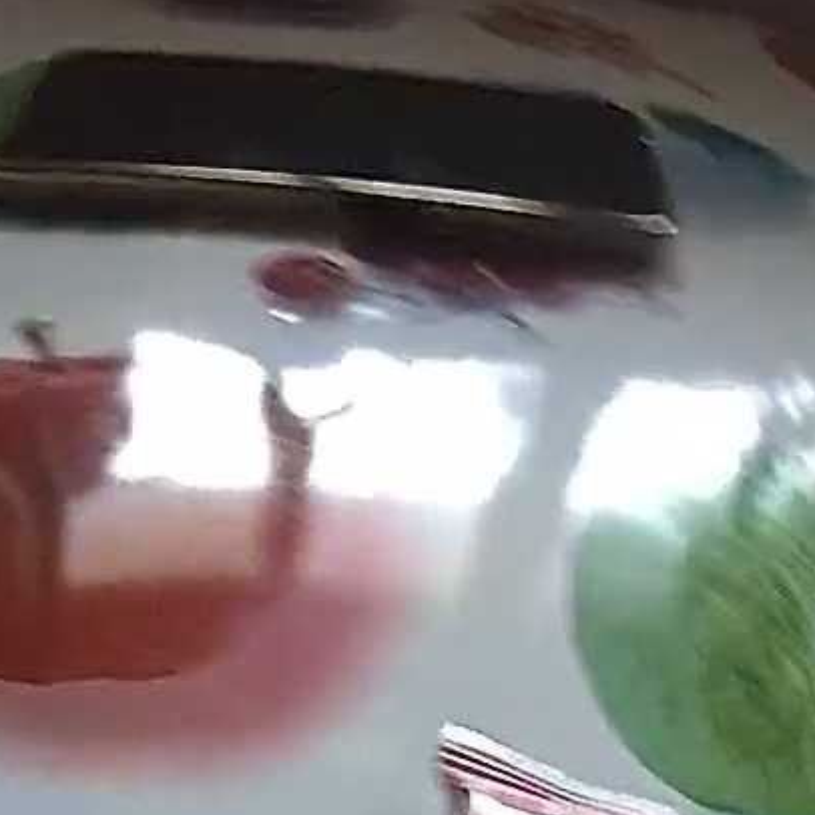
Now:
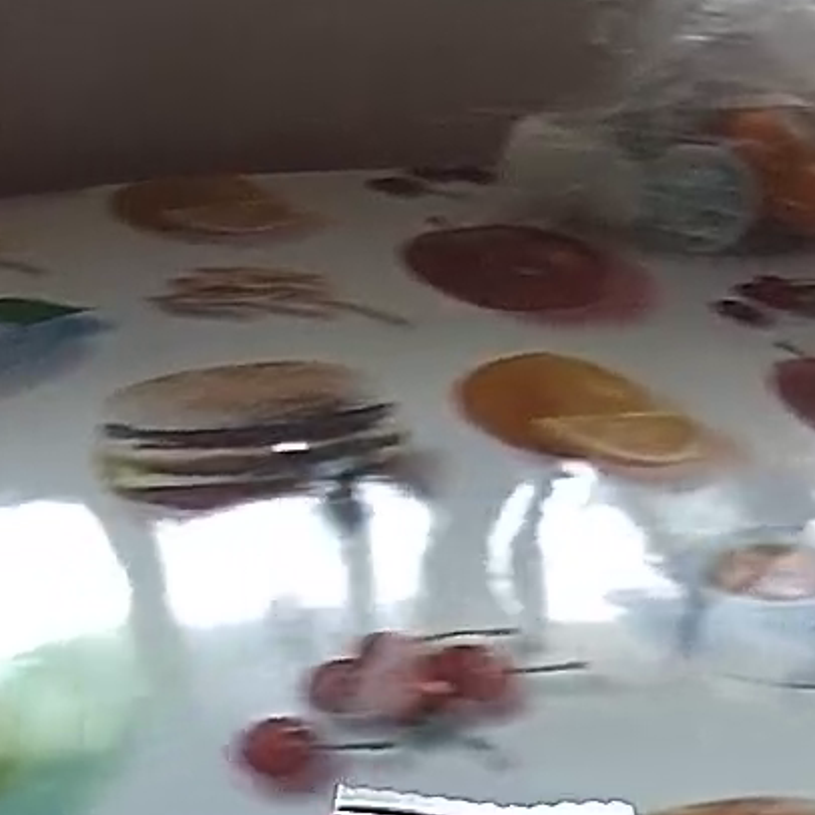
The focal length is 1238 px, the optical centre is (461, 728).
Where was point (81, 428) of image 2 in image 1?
out of view
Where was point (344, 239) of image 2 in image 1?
out of view
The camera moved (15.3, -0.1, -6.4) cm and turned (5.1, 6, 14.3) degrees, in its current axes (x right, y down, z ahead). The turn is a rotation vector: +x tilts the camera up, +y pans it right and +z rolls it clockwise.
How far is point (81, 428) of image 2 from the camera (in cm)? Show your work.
Same point in image 1: out of view, so can't triangulate
Depth ≈ 35.7 cm
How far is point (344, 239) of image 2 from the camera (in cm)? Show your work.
Same point in image 1: out of view, so can't triangulate
Depth ≈ 46.4 cm
